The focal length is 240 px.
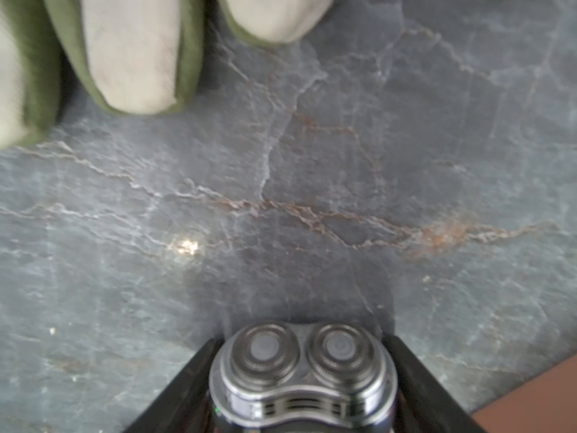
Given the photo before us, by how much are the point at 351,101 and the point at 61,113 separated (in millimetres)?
86

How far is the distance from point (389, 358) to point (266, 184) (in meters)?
0.065

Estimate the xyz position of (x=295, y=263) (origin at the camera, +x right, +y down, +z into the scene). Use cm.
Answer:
(0.3, 1.5, 8.6)

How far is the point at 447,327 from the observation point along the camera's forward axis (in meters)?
0.090

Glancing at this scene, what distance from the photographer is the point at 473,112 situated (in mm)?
68

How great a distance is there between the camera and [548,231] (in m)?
0.078

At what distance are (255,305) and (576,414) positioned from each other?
116 millimetres

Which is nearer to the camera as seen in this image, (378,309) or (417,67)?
(417,67)

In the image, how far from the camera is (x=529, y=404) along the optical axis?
90 millimetres

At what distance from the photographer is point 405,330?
92 mm

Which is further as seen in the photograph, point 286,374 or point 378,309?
point 378,309

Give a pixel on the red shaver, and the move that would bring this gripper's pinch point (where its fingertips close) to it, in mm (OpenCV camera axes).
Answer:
(302,374), offset (1, -7, -26)

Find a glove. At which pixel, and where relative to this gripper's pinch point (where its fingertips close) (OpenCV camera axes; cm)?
(135,56), offset (-3.8, -8.3, -4.0)

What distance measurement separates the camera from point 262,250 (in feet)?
0.278

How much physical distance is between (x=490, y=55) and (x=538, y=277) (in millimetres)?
72

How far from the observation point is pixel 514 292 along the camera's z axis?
85 millimetres

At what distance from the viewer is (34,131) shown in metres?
0.064

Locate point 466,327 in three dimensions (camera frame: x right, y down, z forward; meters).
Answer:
(0.067, 0.039, 0.090)
